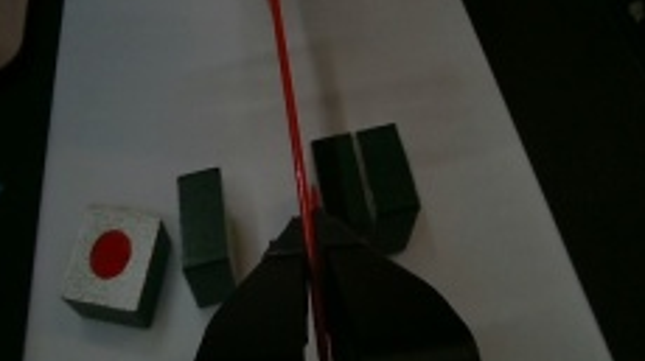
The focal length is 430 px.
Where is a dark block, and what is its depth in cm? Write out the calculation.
Pixel: (203, 230)
Edges: (182, 241), (224, 235)
Size in pixels = √((224 - 182)² + (241 - 235)²) = 42 px
True size ≈ 1.8 cm
Depth = focal length × true size / size in pixels = 430 × 1.8 / 42 = 18.4 cm
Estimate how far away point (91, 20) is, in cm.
29.3
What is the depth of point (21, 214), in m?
0.229
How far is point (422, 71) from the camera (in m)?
0.271
